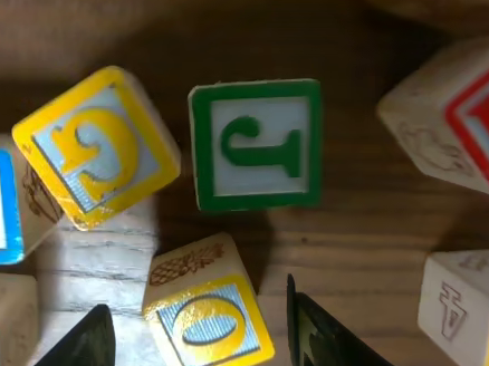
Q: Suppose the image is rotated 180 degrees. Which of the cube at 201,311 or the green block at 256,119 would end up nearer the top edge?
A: the cube
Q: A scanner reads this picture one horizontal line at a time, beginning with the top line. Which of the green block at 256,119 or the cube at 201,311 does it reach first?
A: the green block
